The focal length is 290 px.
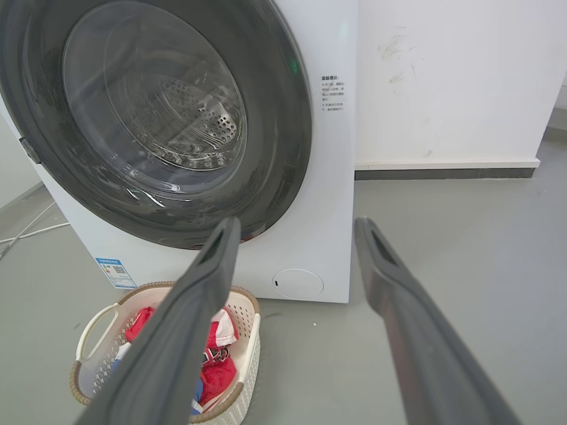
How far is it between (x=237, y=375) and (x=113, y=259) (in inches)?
15.58

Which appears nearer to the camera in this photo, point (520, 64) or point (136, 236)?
point (136, 236)

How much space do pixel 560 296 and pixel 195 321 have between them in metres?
0.893

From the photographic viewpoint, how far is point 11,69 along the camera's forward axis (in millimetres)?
409

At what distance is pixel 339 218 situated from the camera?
51.6 centimetres

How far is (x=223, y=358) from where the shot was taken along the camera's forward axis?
587 millimetres

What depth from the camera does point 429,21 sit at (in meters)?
0.801

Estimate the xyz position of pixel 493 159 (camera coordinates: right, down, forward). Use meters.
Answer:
(0.743, -0.190, 1.005)

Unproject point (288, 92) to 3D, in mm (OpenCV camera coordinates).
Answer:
(5, -146, 353)

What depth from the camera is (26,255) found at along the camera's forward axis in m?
0.988

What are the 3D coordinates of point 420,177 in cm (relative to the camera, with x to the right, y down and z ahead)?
(51.3, -13.3, 108.2)

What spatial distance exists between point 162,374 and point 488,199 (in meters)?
1.146

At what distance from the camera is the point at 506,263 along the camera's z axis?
74.1 cm

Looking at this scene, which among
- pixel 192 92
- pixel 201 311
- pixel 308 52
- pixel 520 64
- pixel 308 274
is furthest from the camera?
pixel 520 64

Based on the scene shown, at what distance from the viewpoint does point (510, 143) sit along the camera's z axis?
969mm

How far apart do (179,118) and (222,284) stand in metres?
0.482

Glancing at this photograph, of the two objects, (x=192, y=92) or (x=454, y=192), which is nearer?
(x=192, y=92)

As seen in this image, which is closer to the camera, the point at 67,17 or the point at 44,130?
the point at 67,17

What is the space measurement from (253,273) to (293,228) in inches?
6.51

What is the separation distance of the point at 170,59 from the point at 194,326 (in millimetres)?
466

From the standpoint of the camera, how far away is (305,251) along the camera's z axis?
579 millimetres

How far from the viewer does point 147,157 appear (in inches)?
22.00

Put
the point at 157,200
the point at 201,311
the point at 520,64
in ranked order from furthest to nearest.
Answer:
1. the point at 520,64
2. the point at 157,200
3. the point at 201,311
